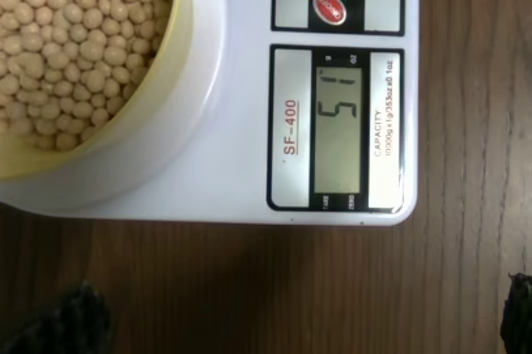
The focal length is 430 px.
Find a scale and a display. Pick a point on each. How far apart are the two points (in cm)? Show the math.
Scale: at (276, 143), depth ~ 17.4 cm
Display: at (337, 80), depth ~ 17.6 cm
Offset in the image plane ~ 3.6 cm
Depth offset = 17.6 - 17.4 = 0.2 cm
Straight-line distance = sqrt(offset in the image plane**2 + depth offset**2) = sqrt(3.6**2 + 0.2**2) = 3.6 cm
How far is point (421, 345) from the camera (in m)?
0.185
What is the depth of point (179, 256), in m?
0.194
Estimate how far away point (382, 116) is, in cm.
17.6
